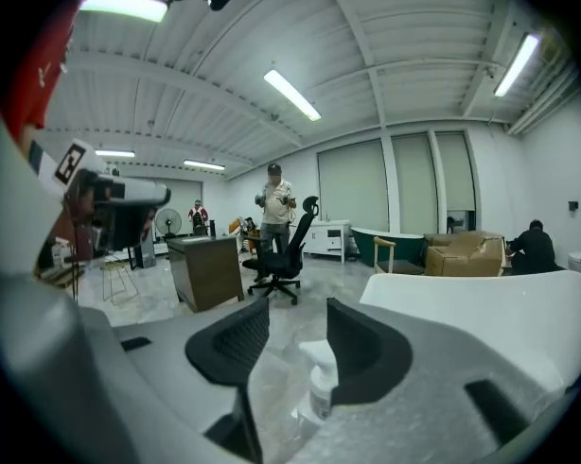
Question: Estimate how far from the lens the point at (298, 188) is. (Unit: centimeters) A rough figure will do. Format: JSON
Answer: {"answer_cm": 323}

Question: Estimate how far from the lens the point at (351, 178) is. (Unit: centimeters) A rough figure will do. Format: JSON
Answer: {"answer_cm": 255}

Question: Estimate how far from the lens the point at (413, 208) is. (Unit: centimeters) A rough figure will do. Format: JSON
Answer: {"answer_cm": 192}

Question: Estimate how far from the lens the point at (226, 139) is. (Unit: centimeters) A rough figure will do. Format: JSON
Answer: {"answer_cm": 255}

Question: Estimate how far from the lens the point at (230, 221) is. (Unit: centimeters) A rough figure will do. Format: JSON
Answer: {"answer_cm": 512}

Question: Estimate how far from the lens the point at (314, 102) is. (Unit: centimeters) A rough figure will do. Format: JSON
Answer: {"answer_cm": 168}

